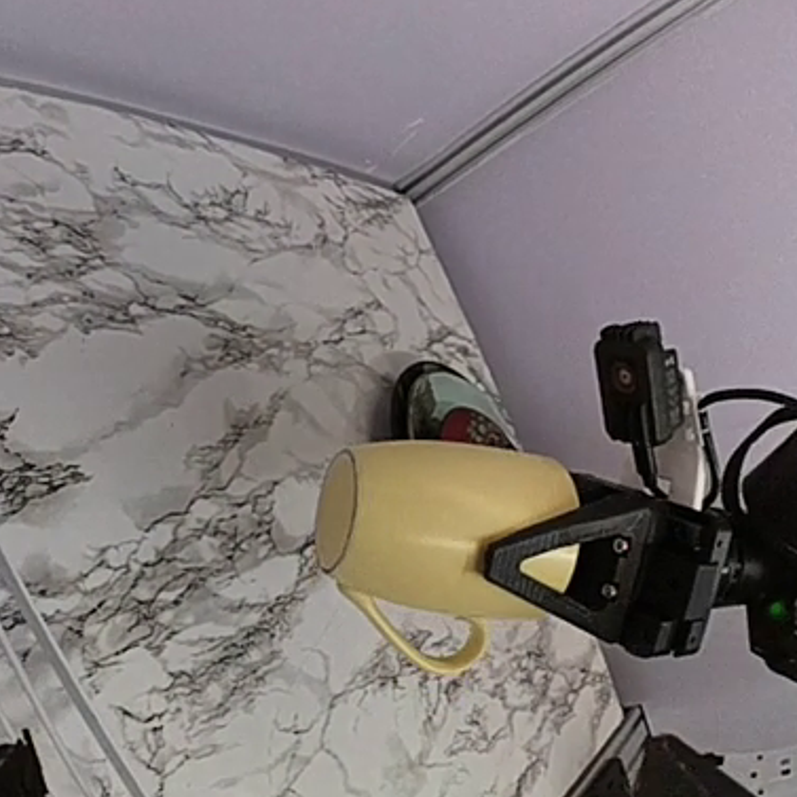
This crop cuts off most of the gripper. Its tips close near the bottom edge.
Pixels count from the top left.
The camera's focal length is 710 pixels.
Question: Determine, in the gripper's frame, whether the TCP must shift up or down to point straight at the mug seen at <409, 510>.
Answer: Down.

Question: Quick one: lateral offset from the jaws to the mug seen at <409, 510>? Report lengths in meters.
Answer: 0.029 meters right.

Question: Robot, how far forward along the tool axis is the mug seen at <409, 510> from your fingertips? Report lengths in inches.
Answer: 7.0 inches.

